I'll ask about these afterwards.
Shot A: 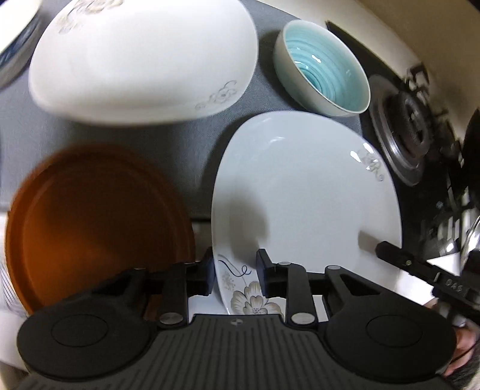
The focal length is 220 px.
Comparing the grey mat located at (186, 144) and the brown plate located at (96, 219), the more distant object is the grey mat.
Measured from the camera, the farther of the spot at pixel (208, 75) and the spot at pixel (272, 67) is the spot at pixel (272, 67).
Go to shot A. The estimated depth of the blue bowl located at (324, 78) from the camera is 0.223 metres.
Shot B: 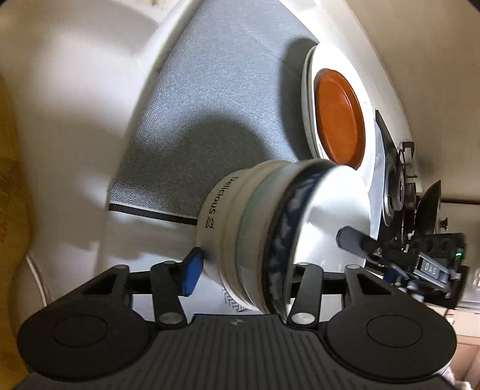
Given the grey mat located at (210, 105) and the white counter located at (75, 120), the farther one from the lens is the grey mat.
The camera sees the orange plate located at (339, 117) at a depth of 0.287 metres.
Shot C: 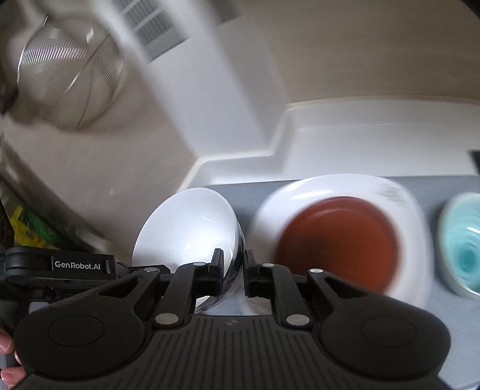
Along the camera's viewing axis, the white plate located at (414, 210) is 0.193 metres out.
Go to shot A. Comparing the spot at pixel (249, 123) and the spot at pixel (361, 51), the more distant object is the spot at pixel (361, 51).
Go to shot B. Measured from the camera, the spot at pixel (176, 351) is 0.045 metres away.
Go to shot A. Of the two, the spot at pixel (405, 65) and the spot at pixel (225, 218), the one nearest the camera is the spot at pixel (225, 218).
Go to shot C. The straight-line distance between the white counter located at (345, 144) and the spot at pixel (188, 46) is 0.299 metres.
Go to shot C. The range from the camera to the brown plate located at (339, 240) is 0.244 metres.
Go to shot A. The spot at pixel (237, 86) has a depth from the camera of 0.156 metres.
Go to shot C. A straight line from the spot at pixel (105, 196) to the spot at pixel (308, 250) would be 0.269 metres long.
